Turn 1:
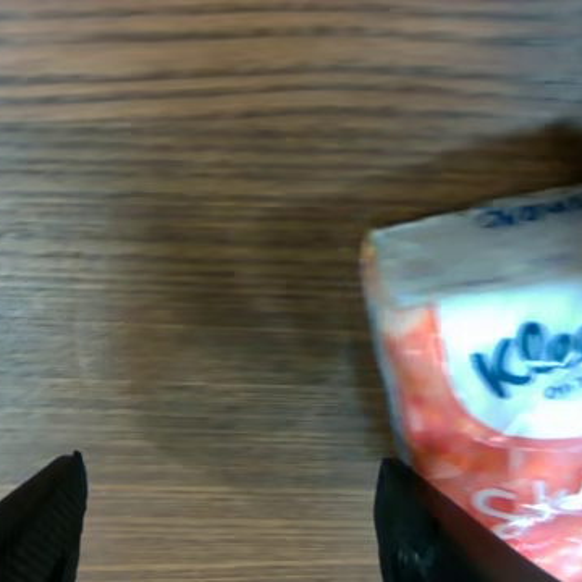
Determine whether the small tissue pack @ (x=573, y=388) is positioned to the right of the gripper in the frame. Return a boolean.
true
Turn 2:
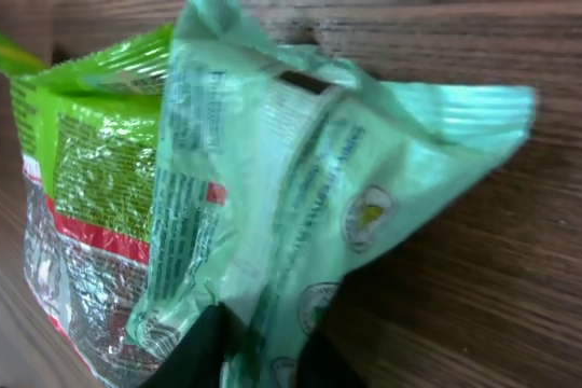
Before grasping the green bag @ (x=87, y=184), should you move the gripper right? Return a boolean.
false
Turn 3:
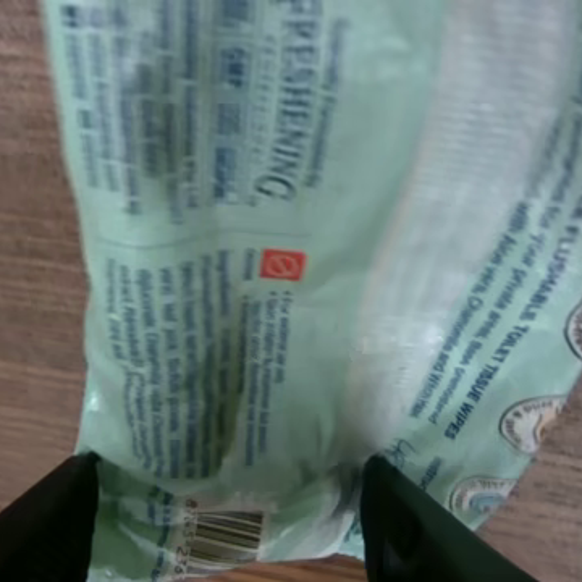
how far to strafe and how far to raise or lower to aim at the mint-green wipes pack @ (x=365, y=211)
right 0.9 in, up 1.9 in
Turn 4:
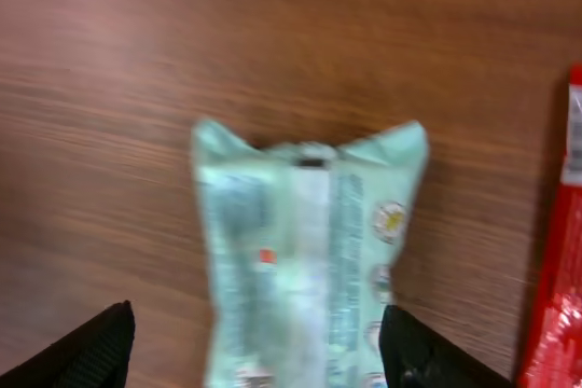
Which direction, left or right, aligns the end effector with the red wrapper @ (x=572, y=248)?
right
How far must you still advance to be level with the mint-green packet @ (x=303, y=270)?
about 1.0 in
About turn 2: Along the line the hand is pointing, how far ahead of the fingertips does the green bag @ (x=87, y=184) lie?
about 1.8 in
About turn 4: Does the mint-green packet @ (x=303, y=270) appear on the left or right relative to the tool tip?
right
